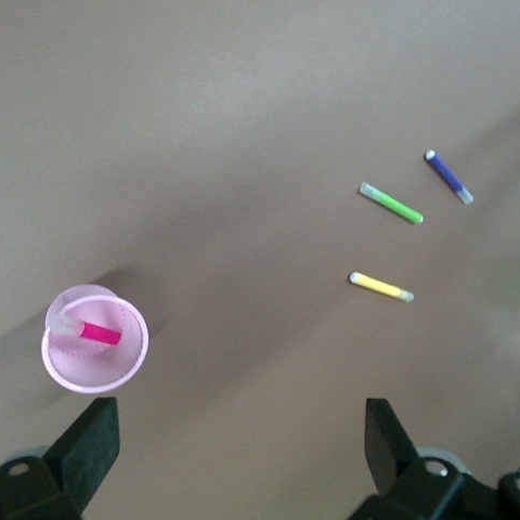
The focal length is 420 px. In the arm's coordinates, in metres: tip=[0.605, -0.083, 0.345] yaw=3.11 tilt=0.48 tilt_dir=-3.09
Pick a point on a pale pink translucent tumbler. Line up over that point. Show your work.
Pale pink translucent tumbler: at (85, 365)
Going straight down, the gripper lands at: (125, 315)
Error right in the picture ≈ -0.039 m
Error up in the picture ≈ -0.051 m
Picture right, in the arm's axes = (cos(yaw), sin(yaw)) = (cos(3.11), sin(3.11)) = (-1.000, 0.032)
Picture up, in the arm's axes = (-sin(yaw), cos(yaw)) = (-0.032, -1.000)
Move = error right × picture right + error up × picture up = -0.039 × (-1.000, 0.032) + (-0.051) × (-0.032, -1.000) = (0.041, 0.050) m
Target = tip + move = (0.605, -0.083) + (0.041, 0.050) = (0.646, -0.033) m
Length of the move = √(0.041² + 0.050²) = 0.065 m
Already lined up (within 0.02 m)? 0.065 ≥ 0.02, so no
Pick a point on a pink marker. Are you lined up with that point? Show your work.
Pink marker: at (61, 324)
Going straight down, the gripper lands at: (125, 315)
Error right in the picture ≈ -0.060 m
Error up in the picture ≈ 0.007 m, after correcting for the viewing angle (in raw pixels, the point is below the landing spot)
Picture right, in the arm's axes = (cos(yaw), sin(yaw)) = (cos(3.11), sin(3.11)) = (-1.000, 0.032)
Picture up, in the arm's axes = (-sin(yaw), cos(yaw)) = (-0.032, -1.000)
Move = error right × picture right + error up × picture up = -0.060 × (-1.000, 0.032) + 0.007 × (-0.032, -1.000) = (0.060, -0.009) m
Target = tip + move = (0.605, -0.083) + (0.060, -0.009) = (0.665, -0.092) m
Length of the move = √(0.060² + (-0.009)²) = 0.061 m
Lined up (within 0.02 m)? 0.061 ≥ 0.02, so no
